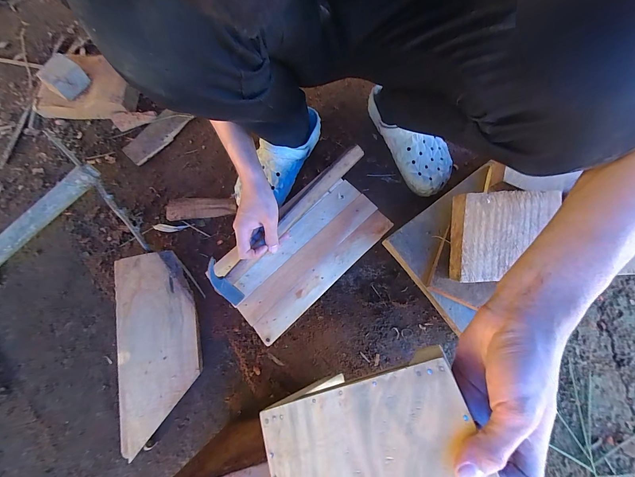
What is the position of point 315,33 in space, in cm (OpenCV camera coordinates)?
(-0.2, -24.7, 32.4)

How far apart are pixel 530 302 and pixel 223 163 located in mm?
634

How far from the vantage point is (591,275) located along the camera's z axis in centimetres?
21.1

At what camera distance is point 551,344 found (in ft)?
0.66

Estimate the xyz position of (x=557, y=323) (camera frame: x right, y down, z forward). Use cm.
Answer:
(18.6, 6.6, 20.8)

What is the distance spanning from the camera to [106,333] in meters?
0.55

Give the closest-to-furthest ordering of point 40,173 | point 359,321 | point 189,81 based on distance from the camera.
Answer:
point 189,81, point 359,321, point 40,173

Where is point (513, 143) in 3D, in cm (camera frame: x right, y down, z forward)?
(17.9, -8.7, 24.6)

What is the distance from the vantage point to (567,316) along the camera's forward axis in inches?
8.23

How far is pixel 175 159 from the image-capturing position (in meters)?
0.65

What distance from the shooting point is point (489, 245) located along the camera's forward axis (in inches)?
15.22

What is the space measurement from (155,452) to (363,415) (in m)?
0.47

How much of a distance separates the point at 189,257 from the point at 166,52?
480 mm

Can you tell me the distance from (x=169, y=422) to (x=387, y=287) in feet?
1.59

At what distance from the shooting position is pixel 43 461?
1.607 ft

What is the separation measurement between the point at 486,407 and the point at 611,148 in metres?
0.23

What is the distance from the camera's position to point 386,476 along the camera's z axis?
220 millimetres

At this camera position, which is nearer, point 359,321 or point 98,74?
point 359,321

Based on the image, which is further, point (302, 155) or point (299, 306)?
point (302, 155)

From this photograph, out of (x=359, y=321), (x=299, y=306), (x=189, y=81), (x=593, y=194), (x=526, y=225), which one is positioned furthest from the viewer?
(x=359, y=321)

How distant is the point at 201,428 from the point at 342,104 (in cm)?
76.9

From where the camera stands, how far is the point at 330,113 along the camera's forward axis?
672 millimetres

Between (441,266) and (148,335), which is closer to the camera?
(441,266)
